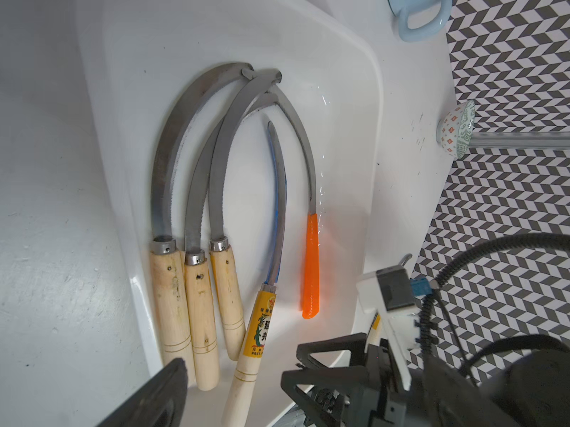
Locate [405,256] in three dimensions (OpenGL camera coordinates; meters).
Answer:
(0.320, -0.107, -0.619)

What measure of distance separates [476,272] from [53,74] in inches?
34.81

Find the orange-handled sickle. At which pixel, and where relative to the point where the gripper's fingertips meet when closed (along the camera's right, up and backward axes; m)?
[311, 267], offset (0.035, -0.016, -0.242)

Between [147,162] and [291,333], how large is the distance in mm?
281

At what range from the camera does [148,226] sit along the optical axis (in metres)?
0.199

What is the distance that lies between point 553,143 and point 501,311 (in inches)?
17.06

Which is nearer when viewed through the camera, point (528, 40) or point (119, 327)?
point (119, 327)

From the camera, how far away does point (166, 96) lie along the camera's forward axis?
190mm

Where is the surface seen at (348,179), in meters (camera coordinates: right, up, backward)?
(0.078, 0.037, -0.290)

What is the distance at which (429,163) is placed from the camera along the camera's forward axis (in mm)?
594

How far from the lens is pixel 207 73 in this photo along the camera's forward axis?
207mm

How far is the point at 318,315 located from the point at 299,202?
0.166 meters

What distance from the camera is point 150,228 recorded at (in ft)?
0.656

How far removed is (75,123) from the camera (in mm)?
160

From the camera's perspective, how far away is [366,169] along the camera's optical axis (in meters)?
0.273

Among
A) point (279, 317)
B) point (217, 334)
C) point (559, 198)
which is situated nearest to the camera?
point (217, 334)

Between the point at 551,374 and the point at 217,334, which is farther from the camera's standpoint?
the point at 217,334

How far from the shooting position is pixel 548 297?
21.96 inches
